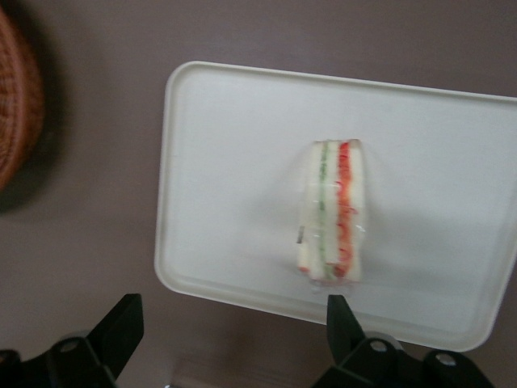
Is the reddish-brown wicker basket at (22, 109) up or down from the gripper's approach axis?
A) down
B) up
B
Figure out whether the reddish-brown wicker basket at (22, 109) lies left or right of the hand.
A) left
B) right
A
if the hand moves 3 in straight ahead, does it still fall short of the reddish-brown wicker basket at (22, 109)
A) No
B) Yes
B
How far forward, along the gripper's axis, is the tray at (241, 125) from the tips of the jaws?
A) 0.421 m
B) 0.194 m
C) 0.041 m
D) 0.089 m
B
